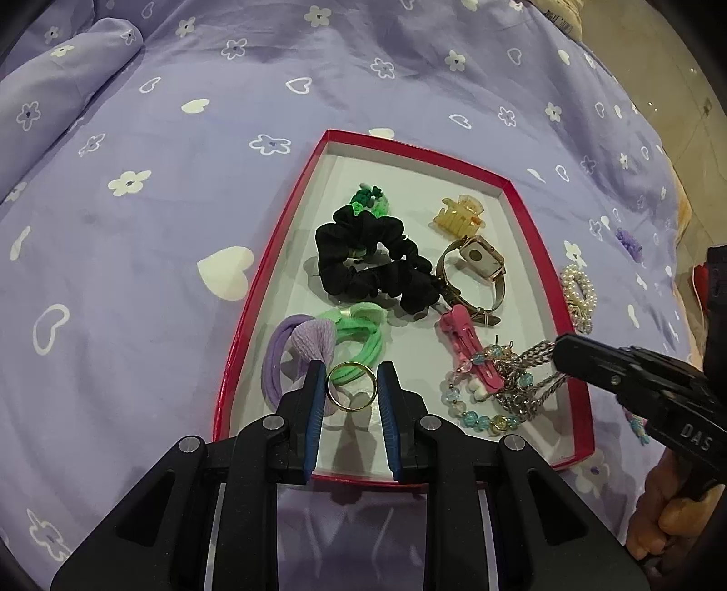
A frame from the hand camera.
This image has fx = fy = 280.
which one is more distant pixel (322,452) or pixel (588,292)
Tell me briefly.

The more distant is pixel (588,292).

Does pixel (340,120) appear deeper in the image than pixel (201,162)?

Yep.

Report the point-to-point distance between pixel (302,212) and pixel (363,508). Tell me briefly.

Around 0.195 meters.

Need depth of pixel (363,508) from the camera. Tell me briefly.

Maybe 0.103 meters.

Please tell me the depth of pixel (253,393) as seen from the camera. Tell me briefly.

It's roughly 0.129 meters from the lens.

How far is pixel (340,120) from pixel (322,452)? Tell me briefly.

Straight line: 0.340 meters.

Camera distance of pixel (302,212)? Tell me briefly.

I'd say 0.204 meters.

